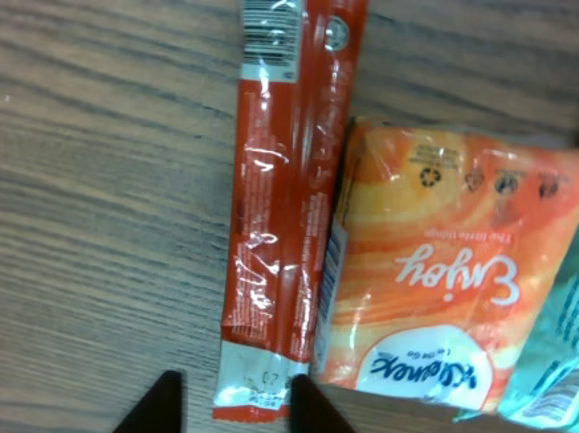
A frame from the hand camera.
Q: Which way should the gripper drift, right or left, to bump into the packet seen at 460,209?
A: right
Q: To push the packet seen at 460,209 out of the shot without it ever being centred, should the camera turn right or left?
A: left
